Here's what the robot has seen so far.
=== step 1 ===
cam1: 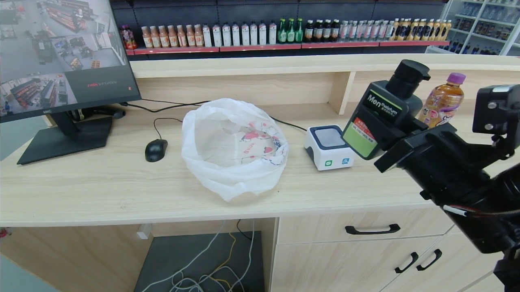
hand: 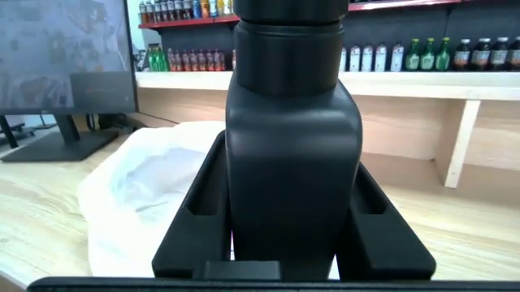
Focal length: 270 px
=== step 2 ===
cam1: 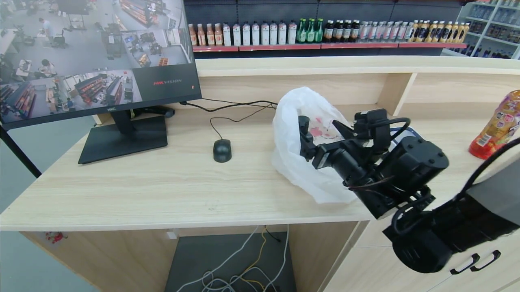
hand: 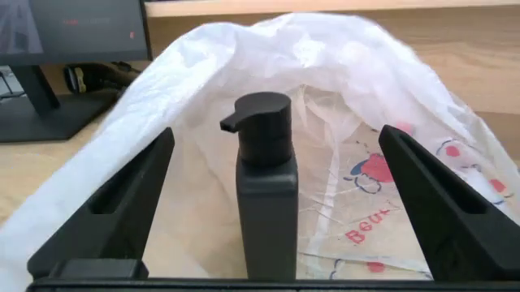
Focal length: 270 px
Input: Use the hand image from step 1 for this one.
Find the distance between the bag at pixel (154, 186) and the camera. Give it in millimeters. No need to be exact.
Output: 481
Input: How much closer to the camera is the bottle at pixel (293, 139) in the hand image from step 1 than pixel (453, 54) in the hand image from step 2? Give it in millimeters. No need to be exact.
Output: 320
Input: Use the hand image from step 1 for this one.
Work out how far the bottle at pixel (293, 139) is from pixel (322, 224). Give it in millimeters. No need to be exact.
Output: 31
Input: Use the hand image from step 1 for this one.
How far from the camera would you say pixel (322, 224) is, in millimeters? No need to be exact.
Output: 80
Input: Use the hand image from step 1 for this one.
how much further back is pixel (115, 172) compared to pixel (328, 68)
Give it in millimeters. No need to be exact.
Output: 329
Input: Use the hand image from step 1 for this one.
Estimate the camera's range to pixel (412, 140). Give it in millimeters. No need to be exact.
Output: 548
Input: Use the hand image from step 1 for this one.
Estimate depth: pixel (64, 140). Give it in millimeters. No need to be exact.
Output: 739
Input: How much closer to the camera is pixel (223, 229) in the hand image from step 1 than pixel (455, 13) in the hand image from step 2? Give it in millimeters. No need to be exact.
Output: 287
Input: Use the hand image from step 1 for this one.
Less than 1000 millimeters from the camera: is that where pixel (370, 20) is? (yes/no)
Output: No
